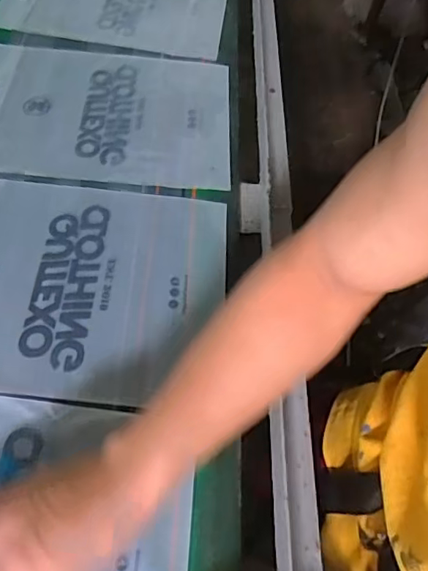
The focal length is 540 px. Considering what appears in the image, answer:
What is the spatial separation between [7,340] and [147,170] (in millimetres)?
261

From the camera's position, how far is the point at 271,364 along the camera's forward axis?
42.2 centimetres

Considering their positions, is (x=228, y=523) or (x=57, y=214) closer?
(x=228, y=523)

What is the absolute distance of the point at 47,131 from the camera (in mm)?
664

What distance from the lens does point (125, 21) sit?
2.600 ft

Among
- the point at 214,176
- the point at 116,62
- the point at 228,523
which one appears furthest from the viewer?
the point at 116,62

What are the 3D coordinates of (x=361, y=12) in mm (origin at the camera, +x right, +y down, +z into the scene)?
(654, -1199, 2248)

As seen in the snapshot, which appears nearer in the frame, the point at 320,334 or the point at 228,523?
the point at 320,334

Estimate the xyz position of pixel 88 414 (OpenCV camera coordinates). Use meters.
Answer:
(-0.116, 0.116, 0.511)

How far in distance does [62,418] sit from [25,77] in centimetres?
47.1

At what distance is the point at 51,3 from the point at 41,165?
33.3cm

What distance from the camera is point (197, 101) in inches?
28.56

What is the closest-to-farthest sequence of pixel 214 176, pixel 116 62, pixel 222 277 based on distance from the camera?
pixel 222 277 → pixel 214 176 → pixel 116 62

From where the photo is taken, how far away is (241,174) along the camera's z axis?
0.685 metres

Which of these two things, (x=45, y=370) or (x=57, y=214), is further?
(x=57, y=214)

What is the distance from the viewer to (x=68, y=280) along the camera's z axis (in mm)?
573

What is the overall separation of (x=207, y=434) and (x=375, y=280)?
0.163 meters

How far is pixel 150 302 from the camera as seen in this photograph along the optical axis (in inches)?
22.80

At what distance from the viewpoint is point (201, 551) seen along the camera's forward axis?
1.563 feet

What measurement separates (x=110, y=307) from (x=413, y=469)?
311 mm

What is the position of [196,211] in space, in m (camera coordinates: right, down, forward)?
(-0.022, -0.090, 0.640)

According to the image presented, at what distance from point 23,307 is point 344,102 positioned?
1.722 m

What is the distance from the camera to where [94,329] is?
21.89 inches
